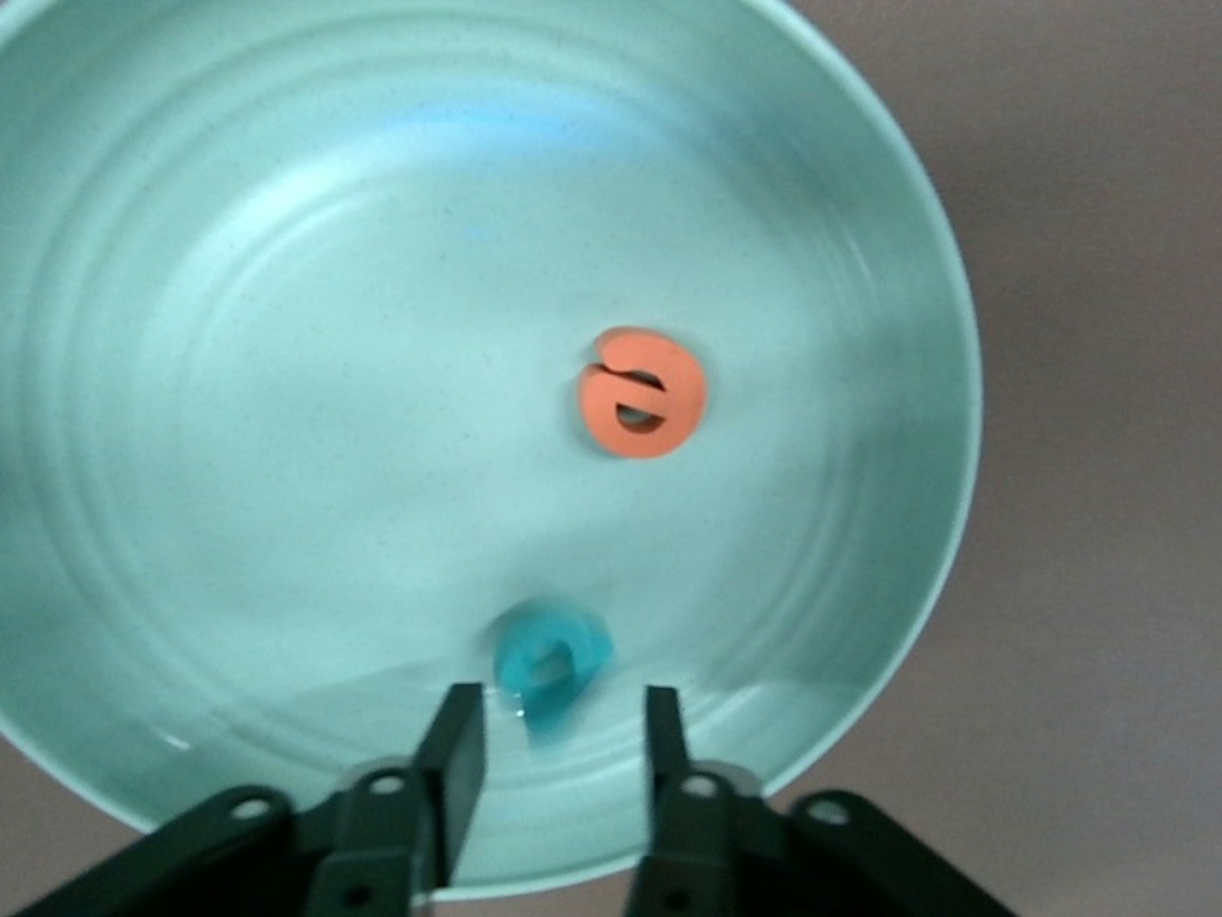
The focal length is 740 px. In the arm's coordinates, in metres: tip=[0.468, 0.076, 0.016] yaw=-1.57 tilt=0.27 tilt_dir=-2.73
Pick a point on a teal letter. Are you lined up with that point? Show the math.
Teal letter: at (548, 667)
Where the gripper would land: (564, 705)
Error right in the picture ~ -0.003 m
Error up in the picture ~ 0.009 m
Picture right, in the arm's axes = (cos(yaw), sin(yaw)) = (cos(-1.57), sin(-1.57)) = (0.001, -1.000)
Picture up, in the arm's axes = (-sin(yaw), cos(yaw)) = (1.000, 0.001)
Move = error right * picture right + error up * picture up = -0.003 * (0.001, -1.000) + 0.009 * (1.000, 0.001) = (0.009, 0.003) m
Goal = tip + move = (0.468, 0.076) + (0.009, 0.003) = (0.477, 0.079) m
Distance to move = sqrt(0.009**2 + 0.003**2) = 0.009 m
Lined up (within 0.02 m)? 0.009 < 0.02, so yes
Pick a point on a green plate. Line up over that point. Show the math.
Green plate: at (228, 285)
Where the gripper would land: (564, 705)
Error right in the picture ~ -0.059 m
Error up in the picture ~ 0.096 m
Picture right, in the arm's axes = (cos(yaw), sin(yaw)) = (cos(-1.57), sin(-1.57)) = (0.001, -1.000)
Picture up, in the arm's axes = (-sin(yaw), cos(yaw)) = (1.000, 0.001)
Move = error right * picture right + error up * picture up = -0.059 * (0.001, -1.000) + 0.096 * (1.000, 0.001) = (0.096, 0.059) m
Goal = tip + move = (0.468, 0.076) + (0.096, 0.059) = (0.564, 0.135) m
Distance to move = sqrt(0.096**2 + 0.059**2) = 0.113 m
Lined up already (within 0.02 m)? 0.113 >= 0.02, so no
